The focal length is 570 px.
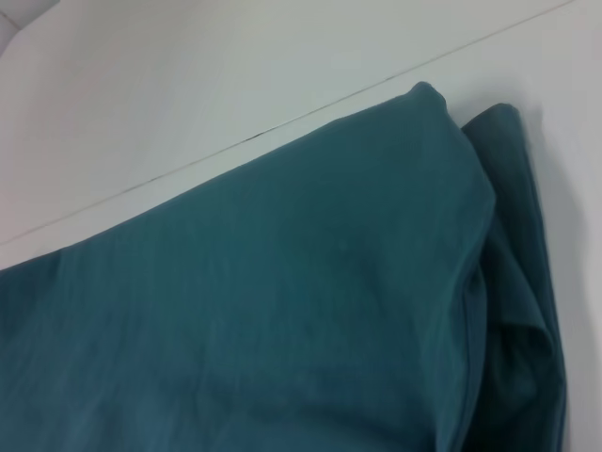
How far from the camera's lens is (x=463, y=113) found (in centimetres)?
32.2

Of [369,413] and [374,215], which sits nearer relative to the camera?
[369,413]

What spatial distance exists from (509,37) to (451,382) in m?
0.211

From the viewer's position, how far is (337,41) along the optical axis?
44.1 cm

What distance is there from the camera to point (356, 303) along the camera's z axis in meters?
0.279

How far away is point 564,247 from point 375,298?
86 millimetres

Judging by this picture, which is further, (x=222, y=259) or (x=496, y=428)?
(x=222, y=259)

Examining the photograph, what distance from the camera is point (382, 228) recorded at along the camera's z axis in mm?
290

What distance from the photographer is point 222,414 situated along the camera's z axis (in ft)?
0.961

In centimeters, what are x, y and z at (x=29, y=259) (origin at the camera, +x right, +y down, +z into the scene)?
(-25.8, 2.9, 53.7)

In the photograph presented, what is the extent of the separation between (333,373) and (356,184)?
0.339 ft

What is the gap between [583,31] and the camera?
304 mm

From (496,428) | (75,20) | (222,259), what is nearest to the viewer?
(496,428)

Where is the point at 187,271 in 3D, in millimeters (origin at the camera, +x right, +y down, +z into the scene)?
(-76, 28, 367)

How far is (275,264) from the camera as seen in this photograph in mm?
321

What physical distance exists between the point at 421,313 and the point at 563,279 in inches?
2.36

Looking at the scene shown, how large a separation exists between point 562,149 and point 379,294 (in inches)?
4.32

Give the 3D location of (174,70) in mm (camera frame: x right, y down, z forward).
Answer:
(-136, -163, 591)

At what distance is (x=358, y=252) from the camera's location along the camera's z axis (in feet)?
0.957

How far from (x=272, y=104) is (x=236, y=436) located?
25.8 cm

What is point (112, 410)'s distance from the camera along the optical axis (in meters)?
0.347

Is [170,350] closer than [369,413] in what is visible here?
No

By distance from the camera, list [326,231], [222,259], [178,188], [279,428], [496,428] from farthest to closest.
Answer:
1. [178,188]
2. [222,259]
3. [326,231]
4. [279,428]
5. [496,428]
